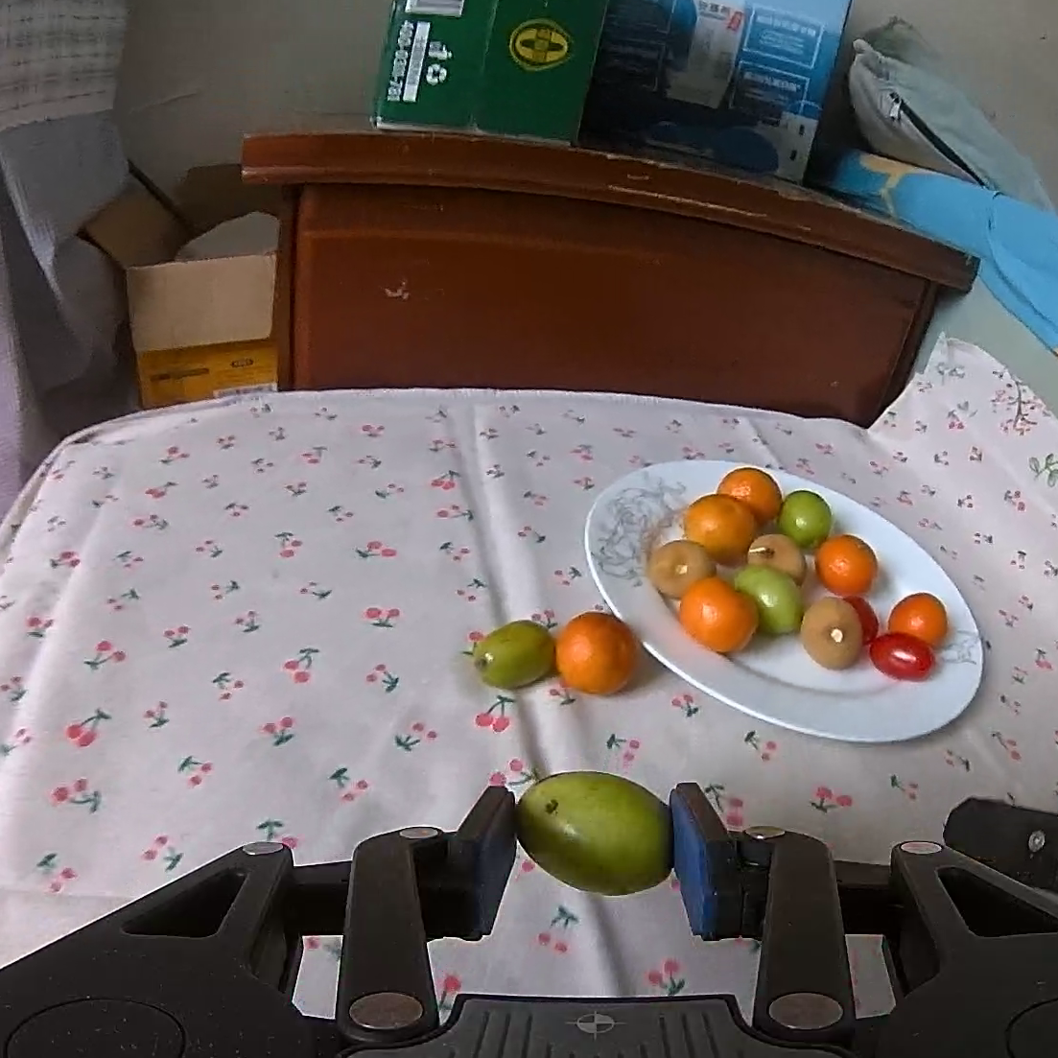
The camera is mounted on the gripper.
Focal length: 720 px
Compared with the brown wooden cabinet located at column 597, row 284, is the small green fruit located at column 513, row 653 the object that calls for a narrower grip from the robot hand?
Options: no | yes
Answer: yes
Which would use up less space in a suitcase: the brown wooden cabinet located at column 597, row 284 or the small green fruit located at column 513, row 653?
Options: the brown wooden cabinet | the small green fruit
Answer: the small green fruit
